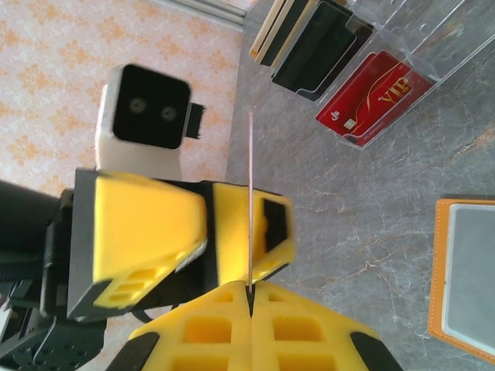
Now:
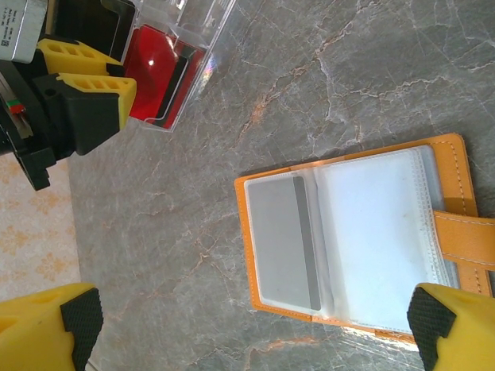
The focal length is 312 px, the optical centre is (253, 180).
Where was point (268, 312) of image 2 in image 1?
[448, 344]
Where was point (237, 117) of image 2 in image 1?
[454, 137]
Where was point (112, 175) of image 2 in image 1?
[276, 166]
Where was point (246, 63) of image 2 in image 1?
[483, 84]
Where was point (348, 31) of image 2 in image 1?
out of view
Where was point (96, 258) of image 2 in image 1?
hidden
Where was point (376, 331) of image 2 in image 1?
out of view
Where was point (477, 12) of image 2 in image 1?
out of view
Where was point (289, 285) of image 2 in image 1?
[494, 326]
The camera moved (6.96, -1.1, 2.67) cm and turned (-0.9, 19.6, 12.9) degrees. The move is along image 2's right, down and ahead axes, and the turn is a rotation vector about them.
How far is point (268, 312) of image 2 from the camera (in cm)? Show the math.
In image 1: (448, 344)
Lens distortion: small
Without the rotation = (448, 344) rotated by (0.9, -19.6, -12.9) degrees = (346, 285)
Parallax in x = 346 - 268 = 78 px
Pixels from centre = 346 - 253 = 93 px
Depth = (focal length * move right - pixels from centre * move ahead) / parallax = (312 * 6.96 - 93 * 2.67) / 78 = (2171.52 - 248.31) / 78 = 1923.21 / 78 = 24.7 cm
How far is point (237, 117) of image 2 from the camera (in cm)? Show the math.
In image 1: (454, 137)
Lens distortion: small
Without the rotation = (454, 137) rotated by (0.9, -19.6, -12.9) degrees = (315, 111)
Parallax in x = 315 - 237 = 78 px
Pixels from centre = 315 - 253 = 62 px
Depth = (focal length * move right - pixels from centre * move ahead) / parallax = (312 * 6.96 - 62 * 2.67) / 78 = (2171.52 - 165.54) / 78 = 2005.98 / 78 = 25.7 cm
